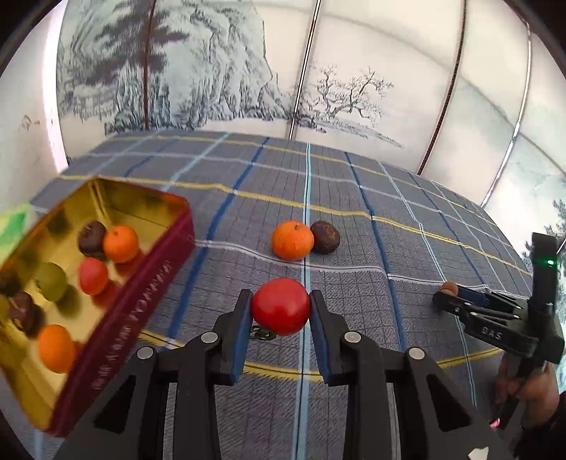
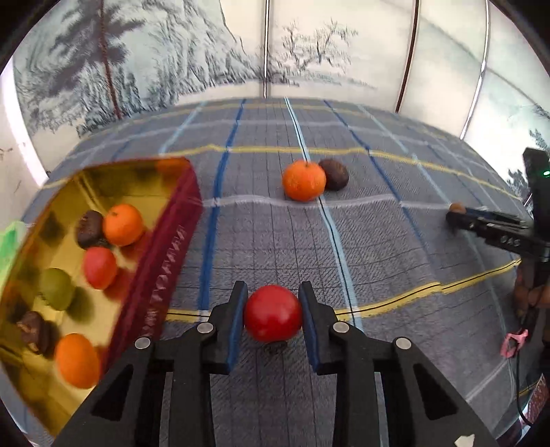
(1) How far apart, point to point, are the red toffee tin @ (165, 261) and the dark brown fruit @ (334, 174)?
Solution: approx. 173 millimeters
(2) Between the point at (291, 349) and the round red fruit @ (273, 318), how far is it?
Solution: approx. 45 millimeters
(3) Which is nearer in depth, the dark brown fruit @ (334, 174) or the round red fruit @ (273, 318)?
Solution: the round red fruit
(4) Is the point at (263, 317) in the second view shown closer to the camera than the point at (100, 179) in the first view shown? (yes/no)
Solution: yes
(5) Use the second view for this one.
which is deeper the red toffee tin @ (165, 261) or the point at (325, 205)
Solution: the point at (325, 205)
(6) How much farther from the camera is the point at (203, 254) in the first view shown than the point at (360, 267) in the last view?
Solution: 47 millimeters
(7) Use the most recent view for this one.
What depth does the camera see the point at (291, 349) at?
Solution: approx. 118 millimeters
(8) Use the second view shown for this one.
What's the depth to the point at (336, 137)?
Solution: approx. 311 millimeters
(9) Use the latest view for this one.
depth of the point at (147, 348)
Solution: approx. 59 millimeters
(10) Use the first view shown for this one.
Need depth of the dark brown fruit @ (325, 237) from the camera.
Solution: approx. 226 millimeters
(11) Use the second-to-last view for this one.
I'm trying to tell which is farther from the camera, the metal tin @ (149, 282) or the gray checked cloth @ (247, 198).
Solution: the gray checked cloth
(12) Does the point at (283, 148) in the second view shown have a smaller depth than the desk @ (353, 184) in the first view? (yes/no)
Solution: yes
